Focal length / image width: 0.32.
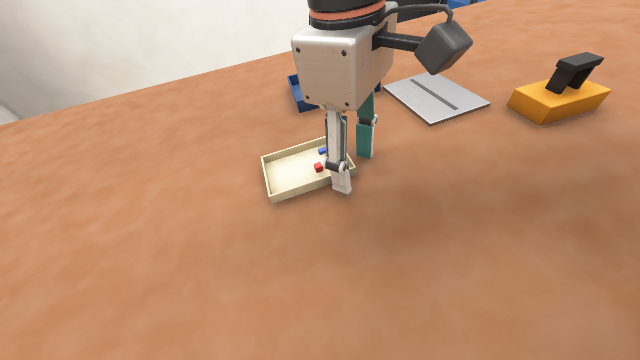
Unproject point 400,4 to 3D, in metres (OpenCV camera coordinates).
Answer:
(0.835, -1.821, 2.344)

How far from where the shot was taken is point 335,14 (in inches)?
6.65

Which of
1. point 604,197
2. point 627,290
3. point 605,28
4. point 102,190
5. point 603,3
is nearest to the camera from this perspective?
point 627,290

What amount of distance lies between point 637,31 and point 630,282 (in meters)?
0.648

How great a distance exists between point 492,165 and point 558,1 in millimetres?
780

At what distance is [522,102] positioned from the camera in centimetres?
36.1

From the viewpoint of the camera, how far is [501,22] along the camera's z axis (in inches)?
24.81

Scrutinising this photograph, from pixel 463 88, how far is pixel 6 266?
2.574ft

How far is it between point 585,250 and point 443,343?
176 millimetres

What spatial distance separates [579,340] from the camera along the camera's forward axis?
183 millimetres

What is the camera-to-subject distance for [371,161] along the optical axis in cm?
35.0

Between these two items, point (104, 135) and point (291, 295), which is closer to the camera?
point (291, 295)

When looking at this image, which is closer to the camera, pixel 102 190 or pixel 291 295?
pixel 291 295

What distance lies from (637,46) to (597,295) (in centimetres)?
59.1

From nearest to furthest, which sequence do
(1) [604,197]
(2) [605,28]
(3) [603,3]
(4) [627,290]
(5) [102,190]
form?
(4) [627,290] → (1) [604,197] → (5) [102,190] → (2) [605,28] → (3) [603,3]

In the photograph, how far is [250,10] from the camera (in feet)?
6.864

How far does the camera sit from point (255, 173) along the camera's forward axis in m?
0.371

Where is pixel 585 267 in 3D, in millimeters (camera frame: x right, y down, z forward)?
(254, 84, 216)

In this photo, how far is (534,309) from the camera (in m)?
0.201

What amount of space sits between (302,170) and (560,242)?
1.024ft

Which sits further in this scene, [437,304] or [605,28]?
[605,28]

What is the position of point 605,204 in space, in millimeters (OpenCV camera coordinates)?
(319, 27, 253)

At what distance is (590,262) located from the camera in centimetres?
21.8
